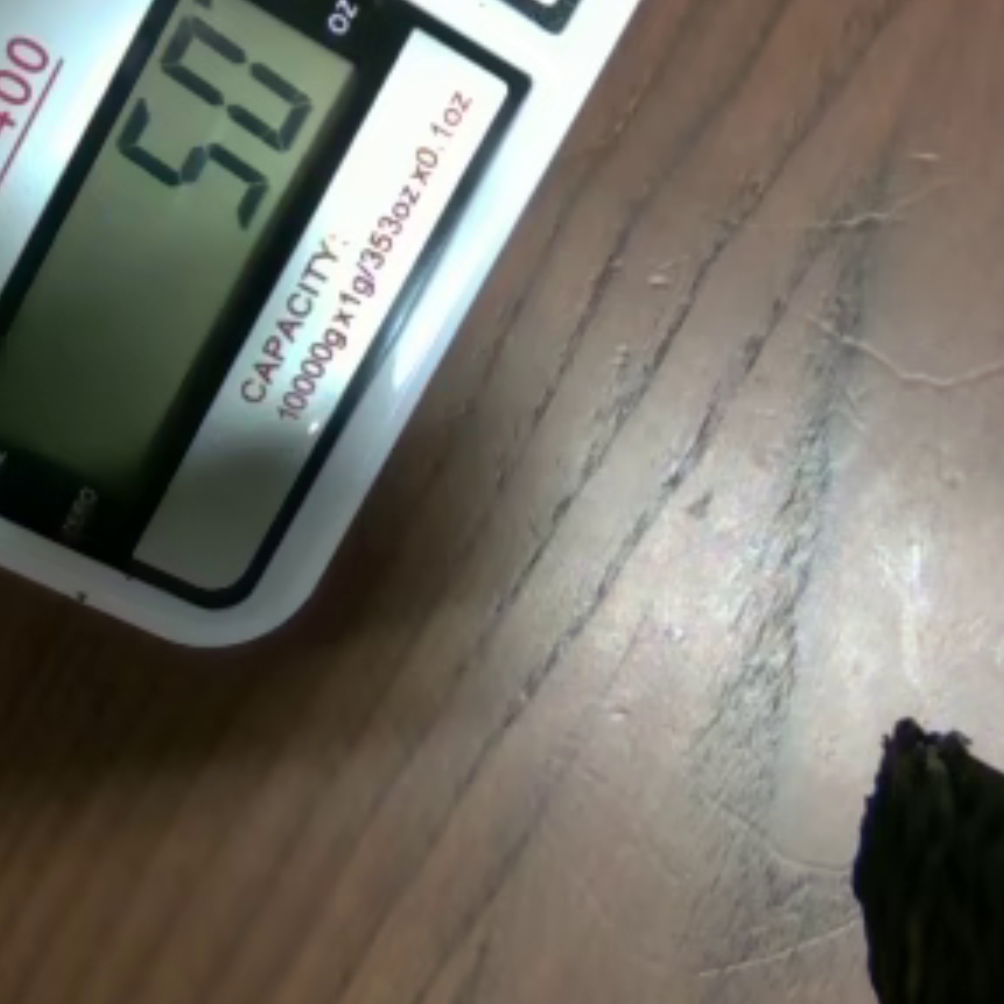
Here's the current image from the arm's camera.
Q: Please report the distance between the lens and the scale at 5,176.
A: Around 11.7 cm.
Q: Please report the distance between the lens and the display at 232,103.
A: Around 12.0 cm.
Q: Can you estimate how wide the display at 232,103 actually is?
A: Around 1.9 cm.
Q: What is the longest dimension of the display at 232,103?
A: Around 5.3 cm.
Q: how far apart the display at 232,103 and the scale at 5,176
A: Around 2.5 cm.
